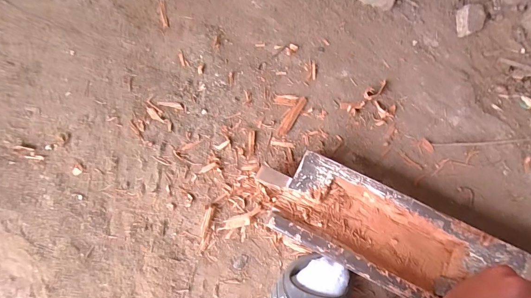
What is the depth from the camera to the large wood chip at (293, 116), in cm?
54.5
